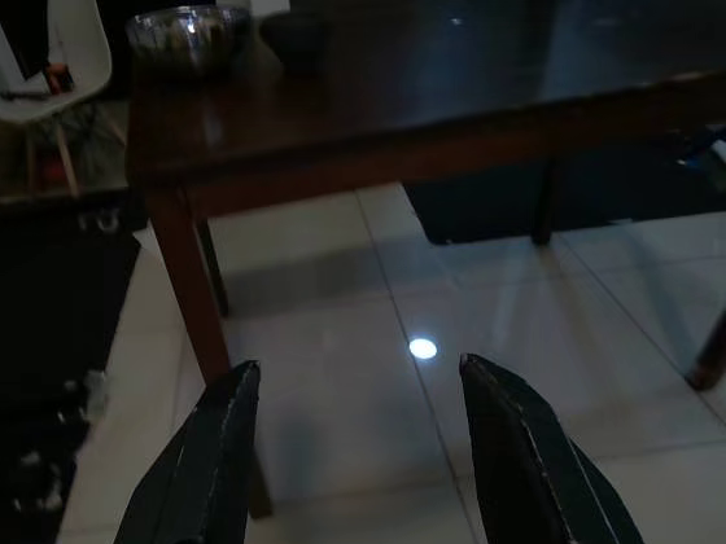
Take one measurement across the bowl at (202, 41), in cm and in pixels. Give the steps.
Actual size ≈ 15.4 cm
Edges: (131, 45), (247, 39)
Size in pixels = √((247 - 131)² + (45 - 39)²) = 116 px
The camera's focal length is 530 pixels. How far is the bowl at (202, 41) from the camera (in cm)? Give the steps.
Distance = focal length × actual size / size in pixels = 530 × 15.4 / 116 = 70.4 cm
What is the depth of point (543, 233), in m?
1.445
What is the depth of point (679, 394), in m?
1.019
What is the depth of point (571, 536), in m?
0.068
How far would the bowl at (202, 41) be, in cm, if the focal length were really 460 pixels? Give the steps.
Distance = focal length × actual size / size in pixels = 460 × 15.4 / 116 = 61.1 cm
